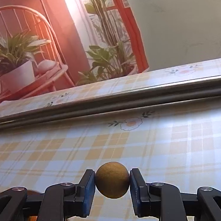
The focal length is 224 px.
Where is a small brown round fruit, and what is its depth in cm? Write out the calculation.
Position in the image: (112, 184)
Edge pixels: (112, 161), (112, 198)
Apparent size = 198 − 161 = 37 px
Actual size ≈ 2.3 cm
Distance = focal length × actual size / apparent size = 224 × 2.3 / 37 = 13.9 cm
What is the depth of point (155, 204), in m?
0.093
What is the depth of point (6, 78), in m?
0.771
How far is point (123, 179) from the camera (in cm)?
13.1
